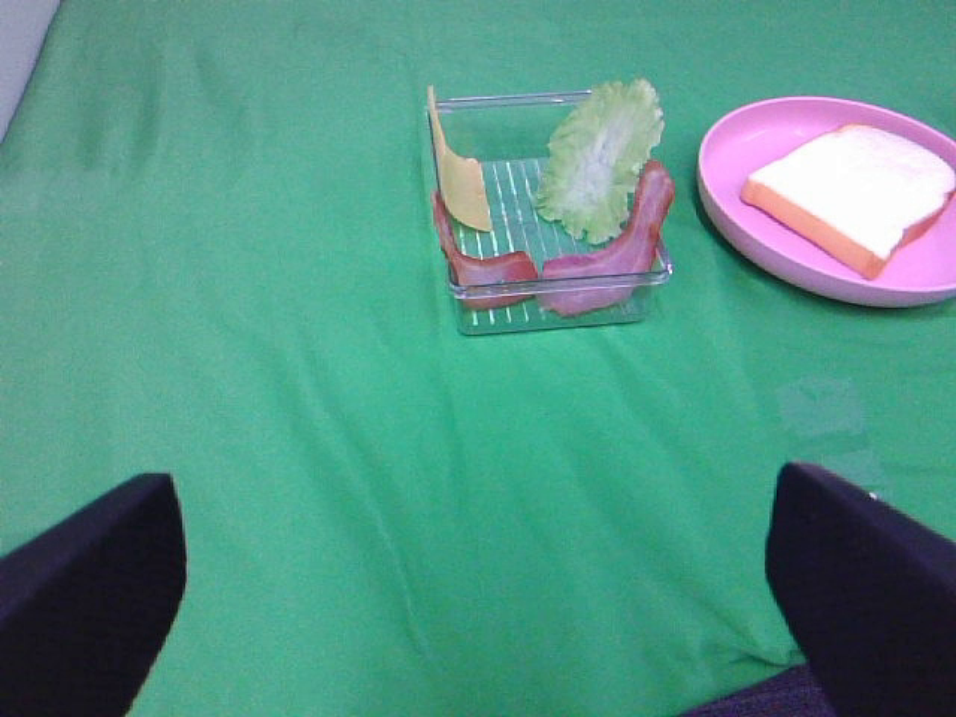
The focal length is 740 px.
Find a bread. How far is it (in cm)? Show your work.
Location: (861, 190)
Edges: (795, 150), (924, 231)
Size in the image = √((924 − 795)² + (231 − 150)²) = 152 px
True size ≈ 10.3 cm
Depth = focal length × true size ÷ size in the image = 740 × 10.3 ÷ 152 = 50.1 cm
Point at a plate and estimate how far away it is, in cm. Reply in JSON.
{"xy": [758, 133], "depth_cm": 58.3}
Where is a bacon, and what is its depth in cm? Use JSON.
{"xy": [629, 254], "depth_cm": 47.2}
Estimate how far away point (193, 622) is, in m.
0.35
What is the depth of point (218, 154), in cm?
57.2
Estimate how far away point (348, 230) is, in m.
0.52
